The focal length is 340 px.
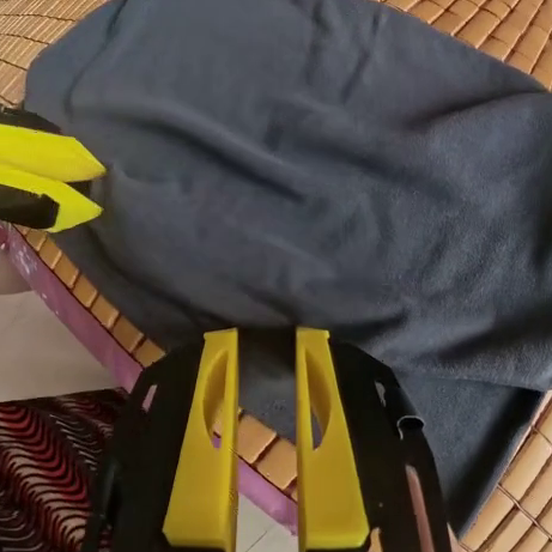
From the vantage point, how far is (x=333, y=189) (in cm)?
18.0

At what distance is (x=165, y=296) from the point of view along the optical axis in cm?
18.5

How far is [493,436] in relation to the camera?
14.3cm

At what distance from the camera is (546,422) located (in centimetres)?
15.0

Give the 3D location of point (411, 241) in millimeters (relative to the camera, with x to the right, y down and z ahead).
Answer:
(69, -19, 166)

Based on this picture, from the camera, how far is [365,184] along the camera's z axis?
0.584 feet

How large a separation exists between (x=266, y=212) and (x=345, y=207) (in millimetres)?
42

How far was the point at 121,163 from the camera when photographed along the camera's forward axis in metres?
0.202

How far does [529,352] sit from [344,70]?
0.645 ft

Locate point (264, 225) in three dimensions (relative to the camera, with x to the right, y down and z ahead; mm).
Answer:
(-6, -27, 179)

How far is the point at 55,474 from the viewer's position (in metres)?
0.271

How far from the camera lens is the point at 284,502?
15.4cm

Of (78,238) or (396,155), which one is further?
(78,238)

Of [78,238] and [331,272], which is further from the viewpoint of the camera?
[78,238]

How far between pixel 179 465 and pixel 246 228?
13.2cm

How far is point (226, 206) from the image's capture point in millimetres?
184

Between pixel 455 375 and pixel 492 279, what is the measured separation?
0.053 meters

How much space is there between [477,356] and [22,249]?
0.327m

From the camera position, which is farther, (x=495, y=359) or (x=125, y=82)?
(x=125, y=82)

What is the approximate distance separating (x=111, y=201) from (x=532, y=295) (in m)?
0.244

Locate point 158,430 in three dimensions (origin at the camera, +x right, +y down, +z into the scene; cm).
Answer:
(-2.9, 3.7, 7.4)
